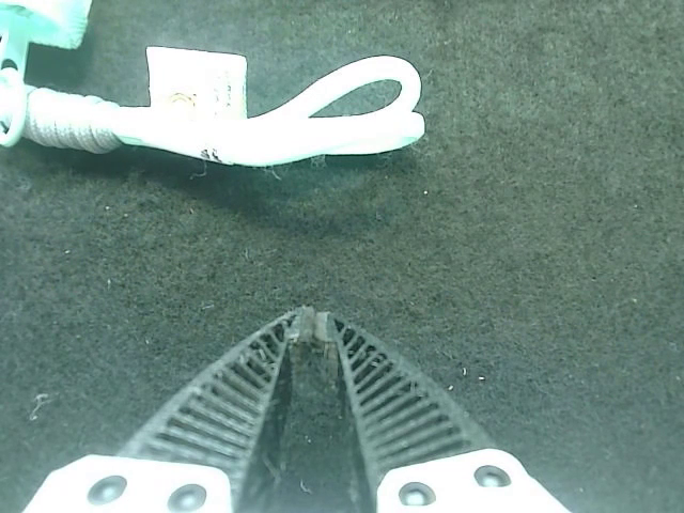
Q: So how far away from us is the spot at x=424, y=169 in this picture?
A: 0.162 m.
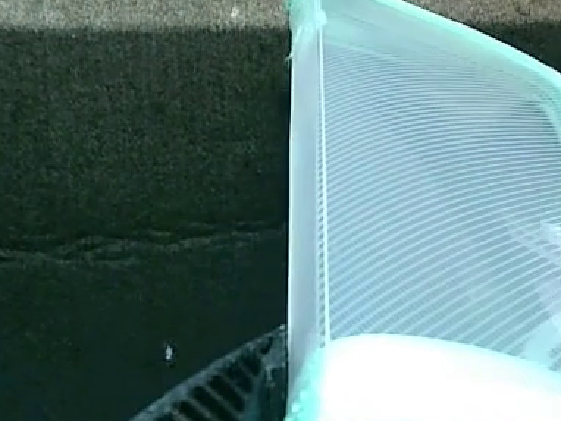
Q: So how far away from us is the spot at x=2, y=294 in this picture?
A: 0.307 m.
